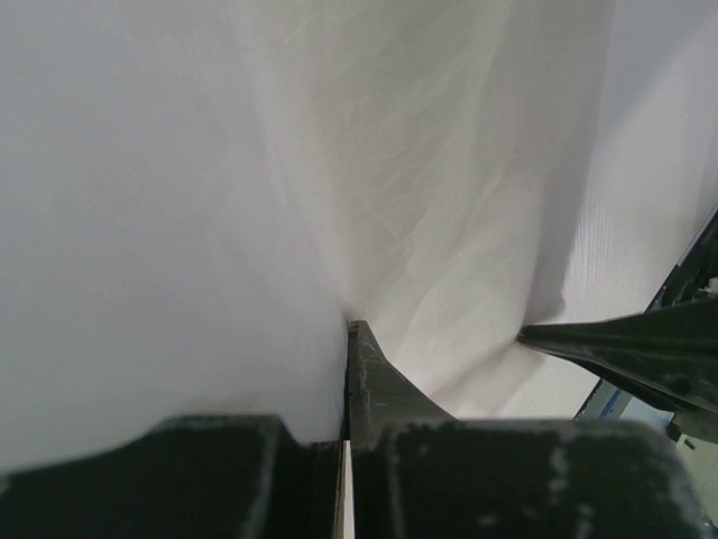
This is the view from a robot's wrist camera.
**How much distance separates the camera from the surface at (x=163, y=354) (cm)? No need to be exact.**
~11 cm

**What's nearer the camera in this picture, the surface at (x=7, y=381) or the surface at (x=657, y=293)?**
The surface at (x=7, y=381)

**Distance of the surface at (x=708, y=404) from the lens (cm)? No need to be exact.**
~18 cm

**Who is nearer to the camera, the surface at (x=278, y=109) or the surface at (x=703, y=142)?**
The surface at (x=278, y=109)

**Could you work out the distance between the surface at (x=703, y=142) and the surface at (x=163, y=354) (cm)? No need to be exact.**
~44 cm

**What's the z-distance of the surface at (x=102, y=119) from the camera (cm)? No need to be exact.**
~9 cm

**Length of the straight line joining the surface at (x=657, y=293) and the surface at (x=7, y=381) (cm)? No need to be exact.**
~51 cm

